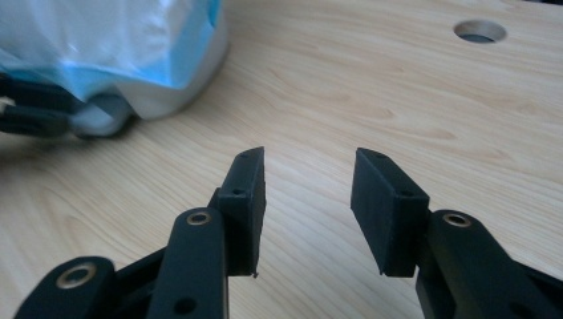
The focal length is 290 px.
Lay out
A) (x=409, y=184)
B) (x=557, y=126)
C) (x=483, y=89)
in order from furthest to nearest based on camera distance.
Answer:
(x=483, y=89), (x=557, y=126), (x=409, y=184)

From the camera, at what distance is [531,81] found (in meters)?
0.253

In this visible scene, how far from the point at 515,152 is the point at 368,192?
0.187 metres

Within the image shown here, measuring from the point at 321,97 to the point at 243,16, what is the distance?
20.9 cm

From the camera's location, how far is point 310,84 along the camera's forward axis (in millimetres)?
287

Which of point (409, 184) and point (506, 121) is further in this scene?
point (506, 121)

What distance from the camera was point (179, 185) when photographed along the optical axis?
0.228 meters

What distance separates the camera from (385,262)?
0.258 feet

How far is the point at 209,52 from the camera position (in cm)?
28.7

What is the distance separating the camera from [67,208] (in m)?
0.228

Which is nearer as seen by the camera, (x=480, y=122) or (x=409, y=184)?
(x=409, y=184)

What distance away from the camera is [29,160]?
26.8cm

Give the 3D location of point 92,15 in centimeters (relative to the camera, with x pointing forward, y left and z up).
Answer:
(18.5, 12.2, 9.3)

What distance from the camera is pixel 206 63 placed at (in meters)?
0.288

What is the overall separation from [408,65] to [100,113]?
0.965 feet

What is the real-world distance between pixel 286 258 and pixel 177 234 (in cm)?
12.9

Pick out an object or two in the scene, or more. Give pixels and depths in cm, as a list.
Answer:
- pale blue plastic bag (100, 36): 19.3 cm

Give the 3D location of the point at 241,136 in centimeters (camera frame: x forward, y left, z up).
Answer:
(25.3, 3.5, 2.0)
